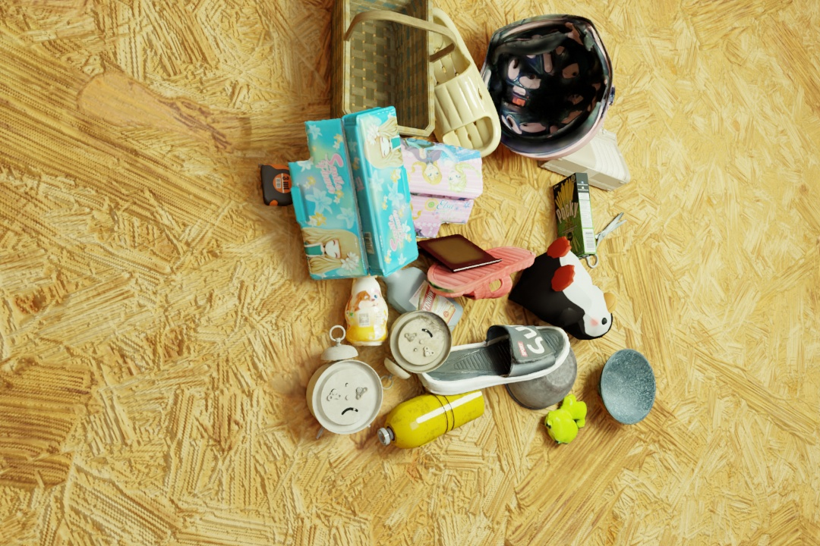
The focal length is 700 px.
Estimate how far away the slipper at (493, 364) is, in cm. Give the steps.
Opposite edges: (417, 375), (570, 345)
Real size across the view ≈ 24.5 cm
Size in pixels = √((570 − 417)² + (375 − 345)²) = 156 px
Depth = focal length × real size ÷ size in pixels = 700 × 24.5 ÷ 156 = 109.9 cm
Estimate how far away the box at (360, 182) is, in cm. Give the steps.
Opposite edges: (351, 113), (380, 276)
Real size across the view ≈ 23.0 cm
Size in pixels = √((380 − 351)² + (276 − 113)²) = 166 px
Depth = focal length × real size ÷ size in pixels = 700 × 23.0 ÷ 166 = 97.0 cm
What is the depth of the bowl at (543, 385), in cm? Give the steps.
Opposite edges: (511, 397), (576, 361)
Real size across the view ≈ 12.8 cm
Size in pixels = √((576 − 511)² + (397 − 361)²) = 74 px
Depth = focal length × real size ÷ size in pixels = 700 × 12.8 ÷ 74 = 121.1 cm
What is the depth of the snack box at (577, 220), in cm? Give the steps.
Opposite edges: (569, 175), (579, 258)
Real size across the view ≈ 15.1 cm
Size in pixels = √((579 − 569)² + (258 − 175)²) = 84 px
Depth = focal length × real size ÷ size in pixels = 700 × 15.1 ÷ 84 = 125.8 cm
